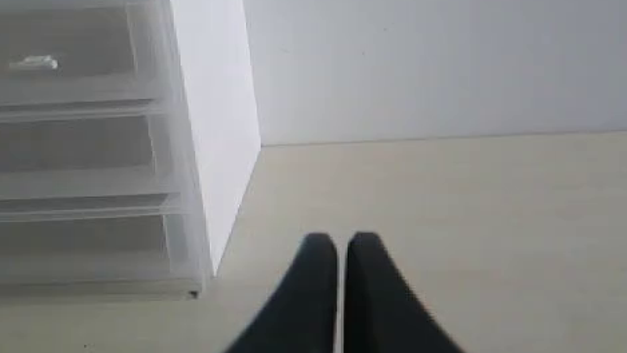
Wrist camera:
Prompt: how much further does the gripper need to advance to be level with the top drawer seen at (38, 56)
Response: About 0.31m.

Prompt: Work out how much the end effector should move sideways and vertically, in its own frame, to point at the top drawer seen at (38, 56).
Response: 0.20m to the left, 0.05m down.

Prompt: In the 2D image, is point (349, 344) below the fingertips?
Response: Yes.

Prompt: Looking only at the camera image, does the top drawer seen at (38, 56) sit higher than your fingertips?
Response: Yes.

